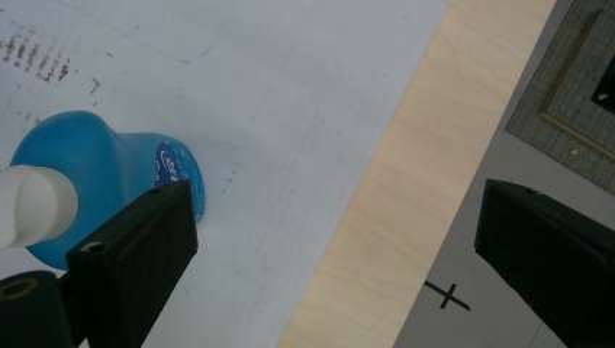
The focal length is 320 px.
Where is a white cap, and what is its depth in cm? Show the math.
Pixel: (39, 200)
Edges: (39, 167), (39, 241)
Size in pixels = 241 - 167 = 74 px
True size ~ 3.0 cm
Distance = focal length * true size / size in pixels = 320 * 3.0 / 74 = 13.0 cm
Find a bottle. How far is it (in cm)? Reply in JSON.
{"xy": [84, 168], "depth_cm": 14.8}
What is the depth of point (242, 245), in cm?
31.6
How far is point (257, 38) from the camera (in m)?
0.321
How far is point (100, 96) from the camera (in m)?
0.312
